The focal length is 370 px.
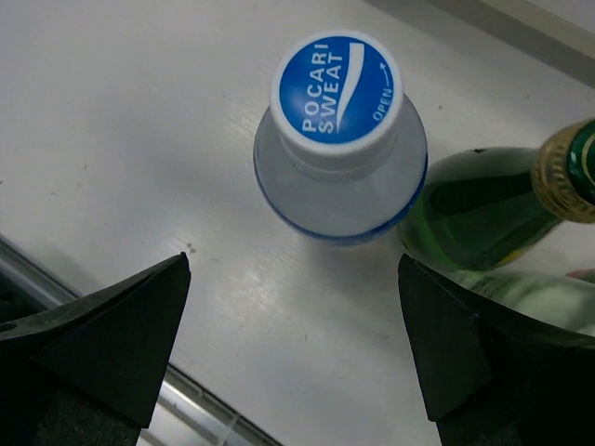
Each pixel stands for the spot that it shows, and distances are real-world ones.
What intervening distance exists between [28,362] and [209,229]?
22.3 centimetres

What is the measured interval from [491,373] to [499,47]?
0.918 ft

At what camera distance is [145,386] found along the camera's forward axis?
111 millimetres

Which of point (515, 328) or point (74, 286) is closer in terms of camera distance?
point (515, 328)

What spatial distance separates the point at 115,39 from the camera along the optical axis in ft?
1.012

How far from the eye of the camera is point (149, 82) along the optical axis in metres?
0.302

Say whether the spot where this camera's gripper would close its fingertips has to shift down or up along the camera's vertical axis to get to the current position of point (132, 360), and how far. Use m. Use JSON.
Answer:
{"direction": "down", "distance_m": 0.021}

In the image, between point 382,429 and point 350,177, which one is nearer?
point 350,177

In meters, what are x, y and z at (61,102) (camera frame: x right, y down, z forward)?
(-0.208, -0.101, 0.309)

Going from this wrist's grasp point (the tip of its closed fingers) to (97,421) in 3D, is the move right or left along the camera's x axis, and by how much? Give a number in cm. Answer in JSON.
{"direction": "left", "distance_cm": 4.5}

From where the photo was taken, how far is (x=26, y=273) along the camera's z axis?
29.1 centimetres

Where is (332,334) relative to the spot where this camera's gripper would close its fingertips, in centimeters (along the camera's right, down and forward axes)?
(2.5, 6.5, 12.0)

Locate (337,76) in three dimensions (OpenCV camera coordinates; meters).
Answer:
(0.010, -0.043, 0.109)

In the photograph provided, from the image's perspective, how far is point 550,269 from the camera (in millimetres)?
258

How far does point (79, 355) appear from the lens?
7.9 cm

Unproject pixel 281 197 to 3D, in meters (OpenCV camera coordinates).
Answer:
(-0.010, -0.010, 0.156)

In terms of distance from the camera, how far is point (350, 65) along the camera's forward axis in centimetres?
10.9

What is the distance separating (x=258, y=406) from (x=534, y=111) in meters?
0.299

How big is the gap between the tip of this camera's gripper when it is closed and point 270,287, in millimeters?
133

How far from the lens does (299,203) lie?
0.152 metres

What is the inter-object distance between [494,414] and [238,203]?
0.775ft

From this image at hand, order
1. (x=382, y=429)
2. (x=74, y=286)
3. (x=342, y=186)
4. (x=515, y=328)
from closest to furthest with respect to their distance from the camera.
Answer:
(x=515, y=328) < (x=342, y=186) < (x=382, y=429) < (x=74, y=286)

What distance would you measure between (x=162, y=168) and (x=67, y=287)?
0.124 m

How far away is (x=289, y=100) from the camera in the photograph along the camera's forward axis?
0.359 ft

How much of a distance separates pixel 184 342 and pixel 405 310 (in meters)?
0.202

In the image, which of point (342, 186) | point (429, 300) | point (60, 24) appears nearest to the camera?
point (429, 300)

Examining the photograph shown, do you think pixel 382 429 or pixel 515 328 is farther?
pixel 382 429
